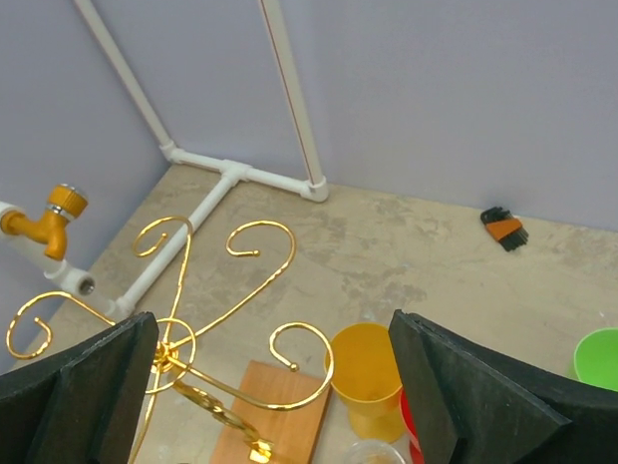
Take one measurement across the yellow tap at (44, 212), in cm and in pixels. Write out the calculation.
True size ≈ 6.4 cm
Edges: (32, 238), (58, 185)
Size in pixels = √((58 − 32)² + (238 − 185)²) = 59 px
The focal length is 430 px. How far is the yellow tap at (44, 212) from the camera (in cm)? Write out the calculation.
Distance from the camera = focal length × true size ÷ size in pixels = 430 × 6.4 ÷ 59 = 46.6 cm
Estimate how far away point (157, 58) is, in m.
0.76
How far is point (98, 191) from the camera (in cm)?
84.0
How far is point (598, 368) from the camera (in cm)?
40.0
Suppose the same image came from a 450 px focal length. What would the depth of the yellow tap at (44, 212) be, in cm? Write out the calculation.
Distance from the camera = focal length × true size ÷ size in pixels = 450 × 6.4 ÷ 59 = 48.8 cm
